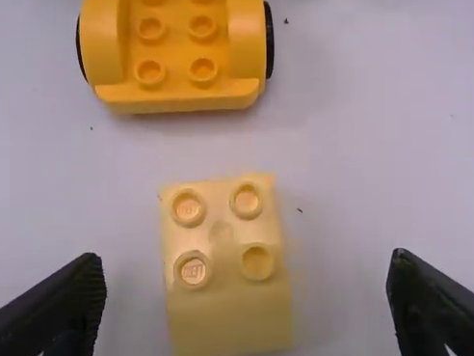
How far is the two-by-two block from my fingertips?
Right now, the two-by-two block is 5 mm from the gripper tips.
